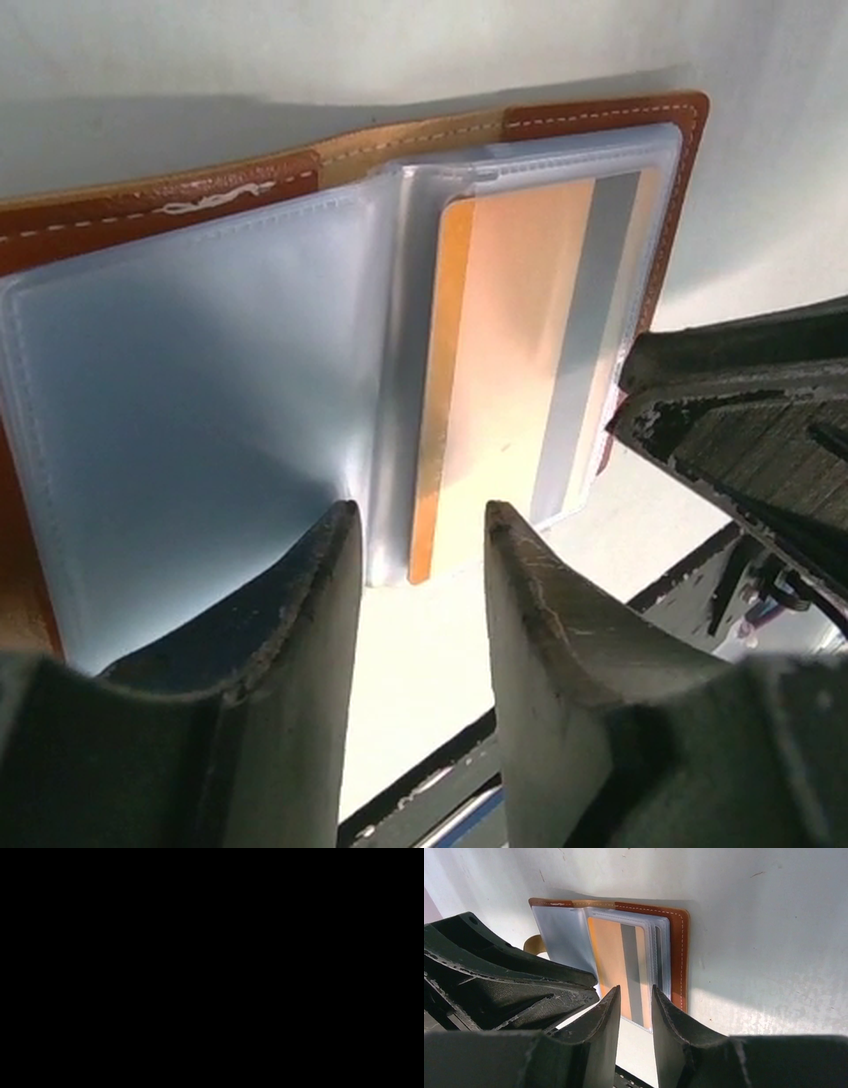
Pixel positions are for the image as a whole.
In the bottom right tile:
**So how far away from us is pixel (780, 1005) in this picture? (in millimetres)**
117 mm.

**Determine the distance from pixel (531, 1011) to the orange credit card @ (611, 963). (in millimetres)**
73 mm.

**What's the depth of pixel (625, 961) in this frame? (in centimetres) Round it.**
16 cm.

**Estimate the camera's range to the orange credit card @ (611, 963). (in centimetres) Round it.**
17 cm.

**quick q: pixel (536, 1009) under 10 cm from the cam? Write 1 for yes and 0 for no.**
0

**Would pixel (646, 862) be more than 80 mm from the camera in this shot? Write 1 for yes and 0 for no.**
1

